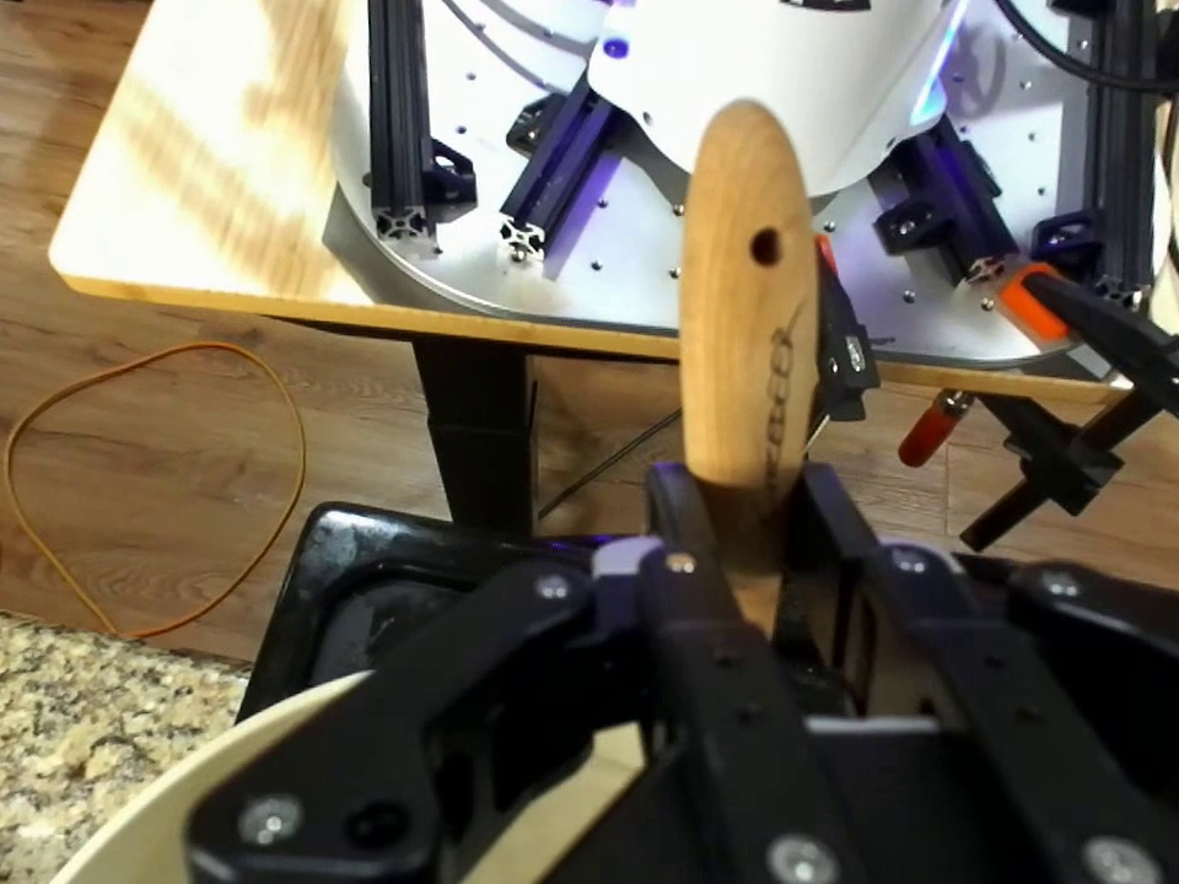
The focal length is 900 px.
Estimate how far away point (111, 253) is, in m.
0.452
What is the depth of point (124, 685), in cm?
39.4
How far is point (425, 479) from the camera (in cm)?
138.4
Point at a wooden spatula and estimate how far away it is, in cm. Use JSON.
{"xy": [747, 278], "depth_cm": 15.0}
